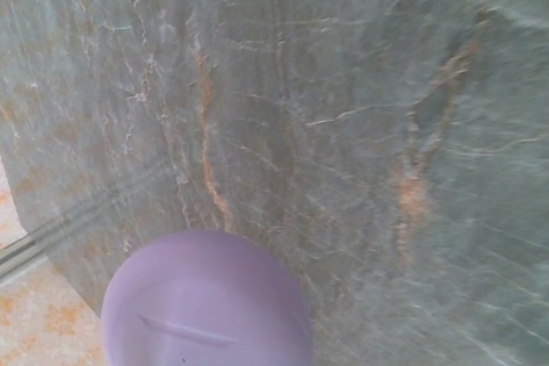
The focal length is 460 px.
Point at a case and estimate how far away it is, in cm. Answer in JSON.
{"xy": [206, 317], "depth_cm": 9.6}
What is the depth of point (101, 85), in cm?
25.9
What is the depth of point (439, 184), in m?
0.143
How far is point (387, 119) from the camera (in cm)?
14.3
